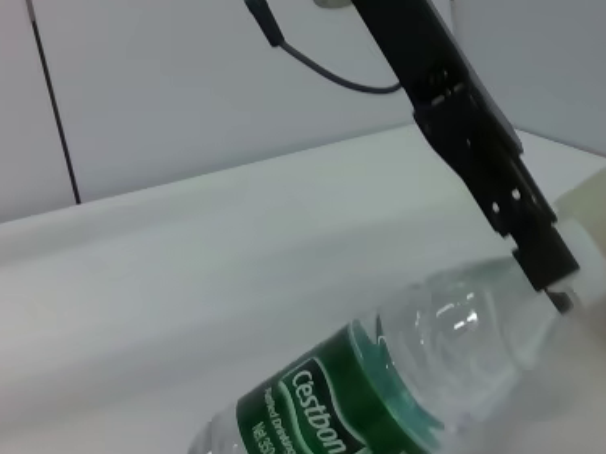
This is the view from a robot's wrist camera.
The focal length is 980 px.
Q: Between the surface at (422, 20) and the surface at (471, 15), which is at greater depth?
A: surface at (471, 15)
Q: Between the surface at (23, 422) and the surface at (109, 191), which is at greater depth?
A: surface at (109, 191)
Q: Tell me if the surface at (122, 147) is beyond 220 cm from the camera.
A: Nope
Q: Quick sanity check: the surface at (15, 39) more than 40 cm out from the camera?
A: Yep
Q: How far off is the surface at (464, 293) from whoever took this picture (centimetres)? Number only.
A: 36.6
